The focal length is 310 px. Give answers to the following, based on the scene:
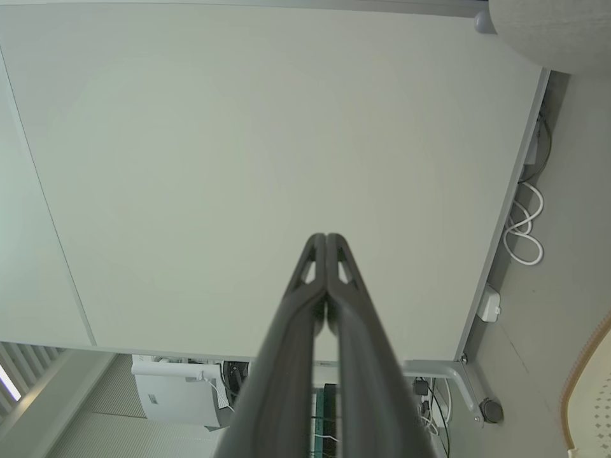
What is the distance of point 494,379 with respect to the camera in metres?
0.880

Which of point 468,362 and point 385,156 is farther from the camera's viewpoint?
point 468,362

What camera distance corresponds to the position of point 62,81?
2.276 feet

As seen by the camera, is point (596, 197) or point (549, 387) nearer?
point (596, 197)

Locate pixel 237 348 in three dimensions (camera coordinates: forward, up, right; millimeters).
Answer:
(1030, -387, -220)

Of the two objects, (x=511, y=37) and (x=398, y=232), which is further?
(x=398, y=232)

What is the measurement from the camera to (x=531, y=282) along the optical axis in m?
0.738

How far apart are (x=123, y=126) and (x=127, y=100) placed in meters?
0.061

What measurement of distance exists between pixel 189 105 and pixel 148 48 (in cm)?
13.0

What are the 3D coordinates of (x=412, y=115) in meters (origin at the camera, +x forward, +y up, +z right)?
(0.667, 0.250, 0.233)

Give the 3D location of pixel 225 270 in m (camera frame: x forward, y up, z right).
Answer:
(0.892, -0.114, -0.223)

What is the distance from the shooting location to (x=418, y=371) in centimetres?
99.0

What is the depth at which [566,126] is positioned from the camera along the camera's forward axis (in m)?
0.632

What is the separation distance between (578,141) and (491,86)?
0.214 meters

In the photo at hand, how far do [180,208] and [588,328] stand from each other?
3.082ft

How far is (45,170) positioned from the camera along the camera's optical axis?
79.4cm

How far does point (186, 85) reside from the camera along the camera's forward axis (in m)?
0.679

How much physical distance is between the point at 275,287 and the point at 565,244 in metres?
0.719

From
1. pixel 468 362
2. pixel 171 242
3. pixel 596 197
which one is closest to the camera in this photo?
pixel 596 197

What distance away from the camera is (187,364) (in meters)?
1.244

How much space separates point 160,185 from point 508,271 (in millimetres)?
953

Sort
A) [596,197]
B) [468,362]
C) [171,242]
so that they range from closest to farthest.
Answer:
[596,197] → [171,242] → [468,362]

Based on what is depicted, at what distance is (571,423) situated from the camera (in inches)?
16.26
